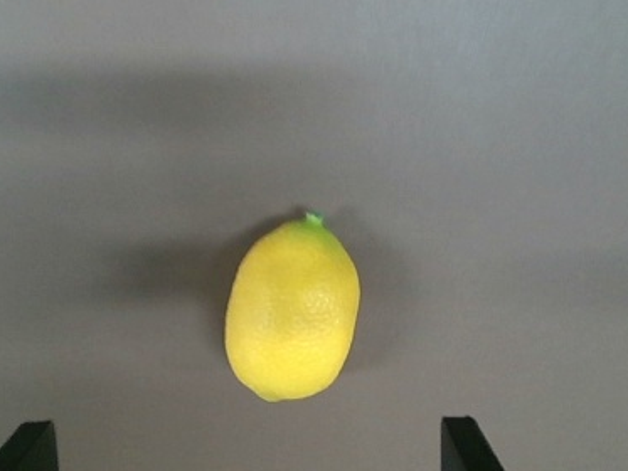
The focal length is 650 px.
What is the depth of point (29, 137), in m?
0.328
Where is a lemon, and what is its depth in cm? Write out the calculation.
Pixel: (295, 296)
Opposite edges: (277, 399), (308, 215)
Span in the image = sqrt((308 - 277)**2 + (399 - 215)**2) = 187 px
Actual span ~ 8.6 cm
Depth = focal length * actual span / span in the image = 650 * 8.6 / 187 = 29.9 cm
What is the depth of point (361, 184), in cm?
32.5
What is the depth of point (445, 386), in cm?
34.7
